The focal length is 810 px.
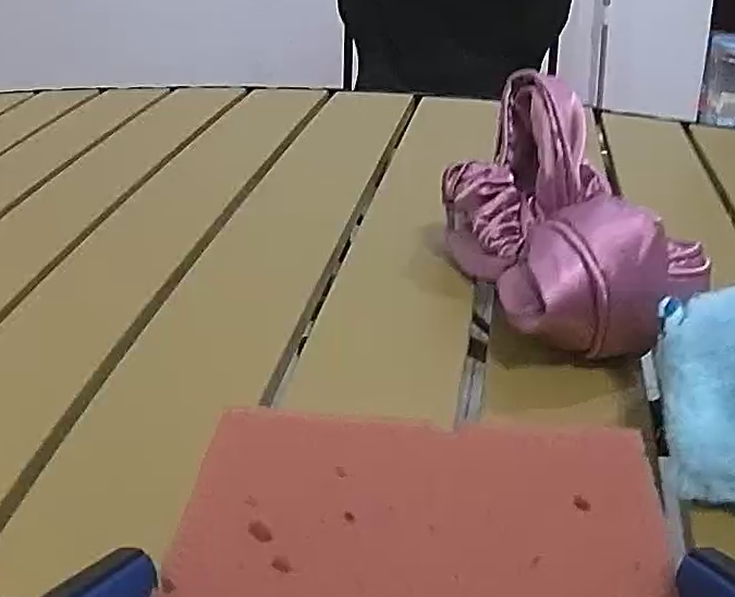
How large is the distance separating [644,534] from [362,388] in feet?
0.390

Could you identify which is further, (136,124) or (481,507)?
(136,124)

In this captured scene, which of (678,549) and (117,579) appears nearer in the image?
(117,579)

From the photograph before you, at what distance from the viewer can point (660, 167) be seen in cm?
42.1

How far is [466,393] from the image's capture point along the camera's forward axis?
0.805 ft

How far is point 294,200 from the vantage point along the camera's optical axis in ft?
1.234

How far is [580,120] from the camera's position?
0.288 m

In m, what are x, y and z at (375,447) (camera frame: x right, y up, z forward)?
(0.001, -0.031, 0.166)

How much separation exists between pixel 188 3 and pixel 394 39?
71.5 cm

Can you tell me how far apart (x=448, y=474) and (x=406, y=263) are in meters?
0.168

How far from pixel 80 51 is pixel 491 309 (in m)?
1.762

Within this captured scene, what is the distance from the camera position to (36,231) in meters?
0.352

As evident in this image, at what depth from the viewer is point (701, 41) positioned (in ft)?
4.993

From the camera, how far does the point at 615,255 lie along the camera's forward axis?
238 millimetres

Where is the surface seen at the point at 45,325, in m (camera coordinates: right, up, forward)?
(-0.118, -0.008, 0.282)

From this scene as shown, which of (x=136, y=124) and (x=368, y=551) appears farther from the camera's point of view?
(x=136, y=124)

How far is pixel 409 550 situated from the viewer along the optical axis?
0.466 feet

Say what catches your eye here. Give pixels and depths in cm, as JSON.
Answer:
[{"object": "black chair", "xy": [456, 0], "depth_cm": 113.6}, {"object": "pink sponge", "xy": [424, 556], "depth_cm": 14.1}]
